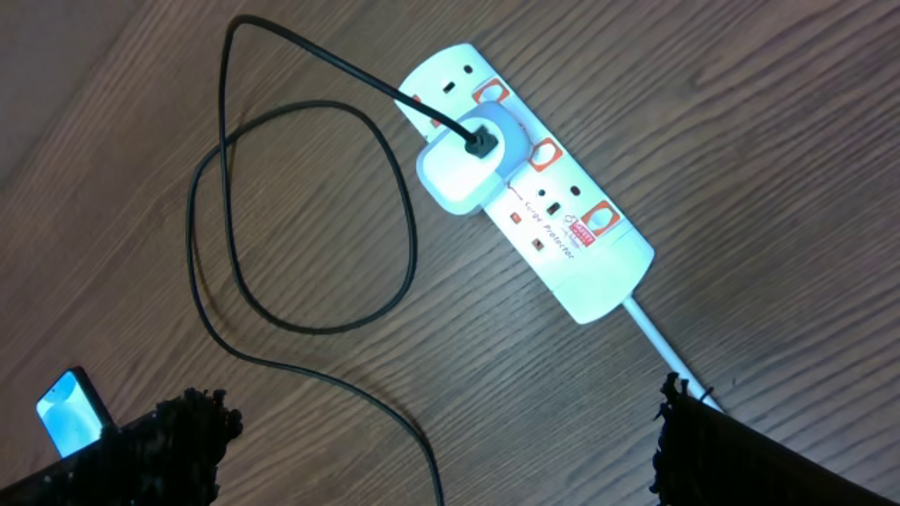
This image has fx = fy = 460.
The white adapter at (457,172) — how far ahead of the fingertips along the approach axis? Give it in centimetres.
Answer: 19.7
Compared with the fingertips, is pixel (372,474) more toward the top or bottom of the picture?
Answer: bottom
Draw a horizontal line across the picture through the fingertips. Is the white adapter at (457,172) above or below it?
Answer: above
